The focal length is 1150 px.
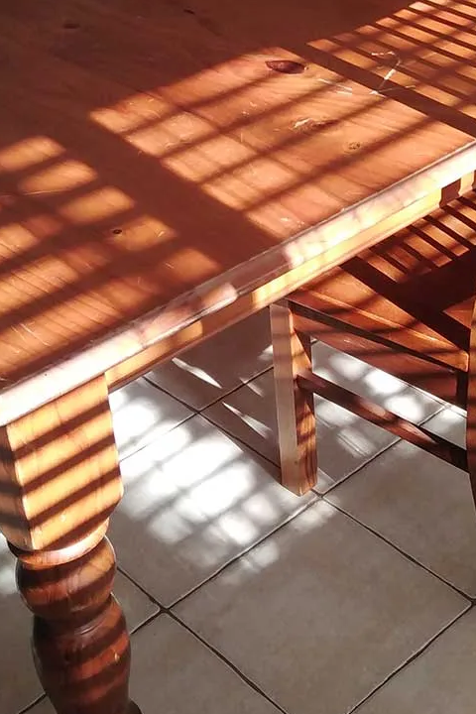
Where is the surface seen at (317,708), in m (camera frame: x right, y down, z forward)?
(0.11, 0.47, 1.59)

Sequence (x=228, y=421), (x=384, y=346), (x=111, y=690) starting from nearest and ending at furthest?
(x=111, y=690) < (x=384, y=346) < (x=228, y=421)

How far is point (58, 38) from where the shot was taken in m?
1.62

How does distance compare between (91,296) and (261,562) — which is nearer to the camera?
(91,296)

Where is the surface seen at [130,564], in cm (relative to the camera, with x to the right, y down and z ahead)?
(-16, 32, 183)

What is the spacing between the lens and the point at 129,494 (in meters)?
1.96

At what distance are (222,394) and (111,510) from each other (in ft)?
3.24

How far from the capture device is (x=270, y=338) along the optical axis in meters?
2.25

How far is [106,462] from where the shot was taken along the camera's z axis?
3.83ft

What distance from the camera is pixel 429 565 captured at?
69.6 inches

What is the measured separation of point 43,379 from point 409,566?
36.6 inches

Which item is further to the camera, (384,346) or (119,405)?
(119,405)

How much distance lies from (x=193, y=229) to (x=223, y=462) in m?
0.89

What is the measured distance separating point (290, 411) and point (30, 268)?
2.50 feet

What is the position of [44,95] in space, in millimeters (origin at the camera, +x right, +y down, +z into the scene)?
(-248, -335, 1465)

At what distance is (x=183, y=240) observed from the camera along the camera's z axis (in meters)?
1.15

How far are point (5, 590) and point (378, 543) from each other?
0.57 m

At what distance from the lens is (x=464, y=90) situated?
1.40 meters

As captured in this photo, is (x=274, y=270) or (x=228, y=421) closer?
(x=274, y=270)

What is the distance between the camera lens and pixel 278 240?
1135 mm

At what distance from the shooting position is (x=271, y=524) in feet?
6.13

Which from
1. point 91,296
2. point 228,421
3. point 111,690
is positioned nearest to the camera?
point 91,296

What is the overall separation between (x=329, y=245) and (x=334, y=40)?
0.50m
